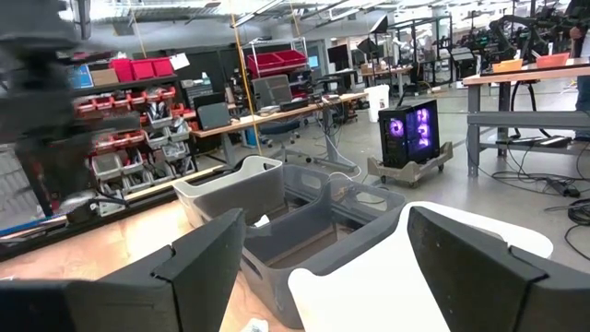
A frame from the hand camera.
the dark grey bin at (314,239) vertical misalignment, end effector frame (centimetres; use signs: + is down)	+21.6
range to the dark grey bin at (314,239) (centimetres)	47.2
